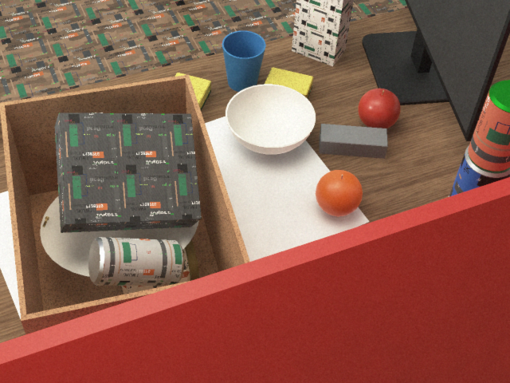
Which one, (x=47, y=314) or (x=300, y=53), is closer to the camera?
(x=47, y=314)

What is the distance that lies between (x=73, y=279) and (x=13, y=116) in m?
0.28

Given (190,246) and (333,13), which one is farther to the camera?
(333,13)

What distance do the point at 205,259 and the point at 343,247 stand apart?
579 mm

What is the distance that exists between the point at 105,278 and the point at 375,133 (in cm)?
63.4

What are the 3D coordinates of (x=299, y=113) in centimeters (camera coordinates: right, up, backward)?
(8.5, 14.9, -150.7)

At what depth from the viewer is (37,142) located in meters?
1.29

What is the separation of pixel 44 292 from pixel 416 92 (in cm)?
82.7

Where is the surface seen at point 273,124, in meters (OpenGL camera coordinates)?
(0.036, 0.129, -1.517)

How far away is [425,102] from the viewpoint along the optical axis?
62.08 inches

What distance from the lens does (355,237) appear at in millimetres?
765

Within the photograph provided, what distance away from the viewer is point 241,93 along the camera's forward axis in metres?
1.50

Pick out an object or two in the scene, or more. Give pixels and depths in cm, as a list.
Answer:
- block (353,140): 145.7 cm
- can (135,262): 107.5 cm

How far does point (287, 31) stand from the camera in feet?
8.91

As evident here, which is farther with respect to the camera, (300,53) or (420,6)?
(300,53)

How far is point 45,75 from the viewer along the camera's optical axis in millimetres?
2522

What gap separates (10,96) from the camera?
2.45 meters

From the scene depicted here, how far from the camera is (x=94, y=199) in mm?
1124
